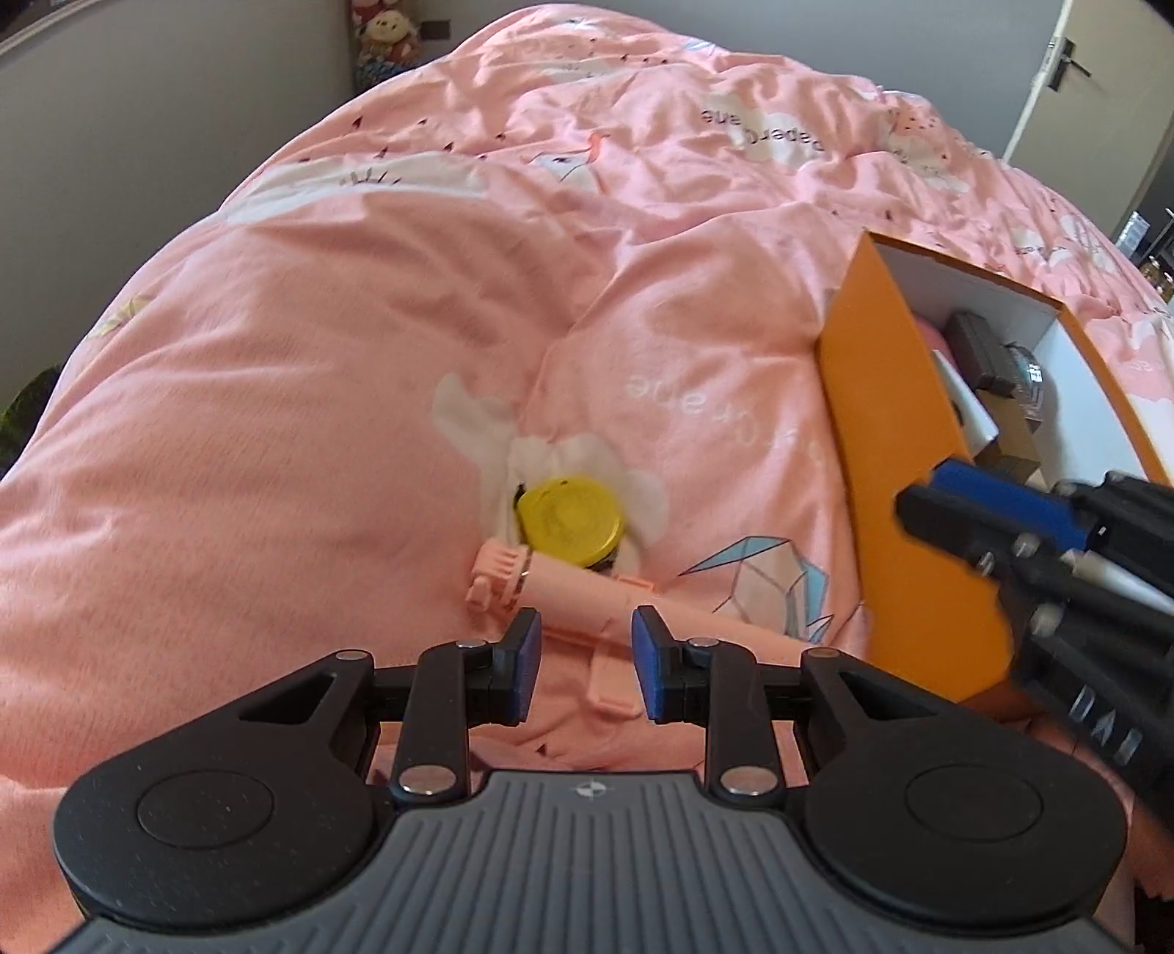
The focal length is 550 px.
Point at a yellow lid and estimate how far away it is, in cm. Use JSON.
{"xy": [569, 522], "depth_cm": 27.9}
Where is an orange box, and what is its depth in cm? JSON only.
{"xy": [903, 456], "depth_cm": 25.3}
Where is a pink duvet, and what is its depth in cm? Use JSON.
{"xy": [309, 412], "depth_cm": 18.3}
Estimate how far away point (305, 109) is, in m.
1.361
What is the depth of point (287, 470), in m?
0.166
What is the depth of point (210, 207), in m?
1.151
